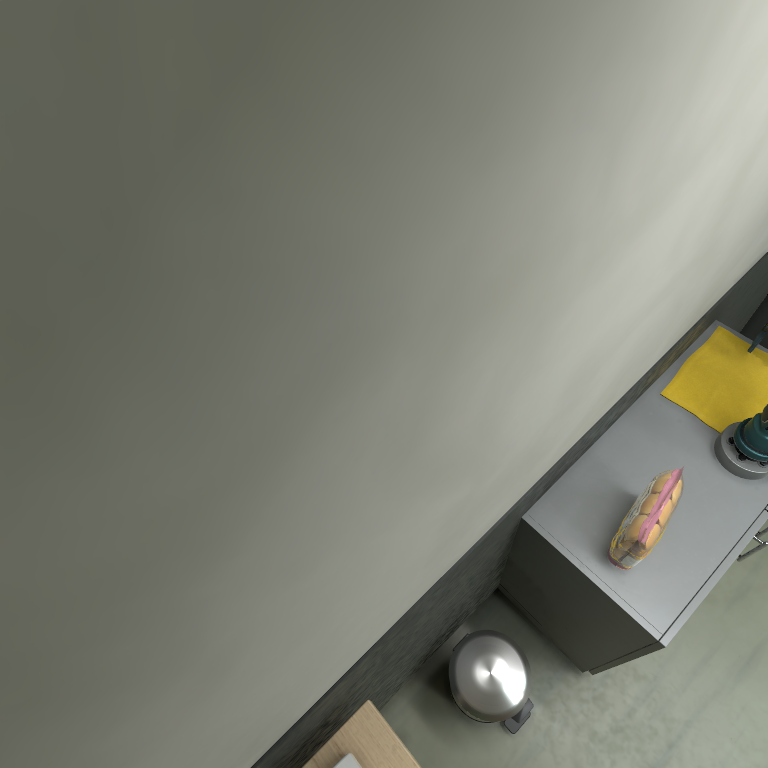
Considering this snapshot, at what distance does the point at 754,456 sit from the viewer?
1358 millimetres

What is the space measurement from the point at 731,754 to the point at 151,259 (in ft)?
7.737

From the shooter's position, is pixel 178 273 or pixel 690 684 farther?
pixel 690 684

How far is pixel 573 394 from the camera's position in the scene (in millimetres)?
1012

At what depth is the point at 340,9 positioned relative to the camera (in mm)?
237

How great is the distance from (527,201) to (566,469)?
1155mm

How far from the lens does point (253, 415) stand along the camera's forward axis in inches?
14.71

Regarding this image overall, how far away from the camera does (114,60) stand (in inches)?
7.53

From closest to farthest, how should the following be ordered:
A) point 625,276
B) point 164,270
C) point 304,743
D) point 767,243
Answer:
point 164,270, point 625,276, point 304,743, point 767,243

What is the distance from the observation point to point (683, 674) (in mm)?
1929

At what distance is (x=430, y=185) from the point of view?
35.3 cm

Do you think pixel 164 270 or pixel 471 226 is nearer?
pixel 164 270

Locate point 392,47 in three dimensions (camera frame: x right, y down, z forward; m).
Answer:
(0.004, -0.164, 0.267)

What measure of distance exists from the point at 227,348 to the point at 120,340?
6.4cm

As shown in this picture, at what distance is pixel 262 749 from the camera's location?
1.048 metres

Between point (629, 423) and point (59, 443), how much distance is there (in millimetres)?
1524

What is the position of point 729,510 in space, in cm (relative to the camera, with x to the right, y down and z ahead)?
(87.1, 31.9, 138.4)

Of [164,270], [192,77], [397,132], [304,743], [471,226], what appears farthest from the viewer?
[304,743]

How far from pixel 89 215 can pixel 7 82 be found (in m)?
0.052

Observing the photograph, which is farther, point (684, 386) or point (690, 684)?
point (690, 684)

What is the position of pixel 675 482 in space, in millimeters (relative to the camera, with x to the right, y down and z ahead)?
(647, 219, 1217)

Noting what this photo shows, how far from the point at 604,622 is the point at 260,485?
1335mm

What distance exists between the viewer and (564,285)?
0.631 meters
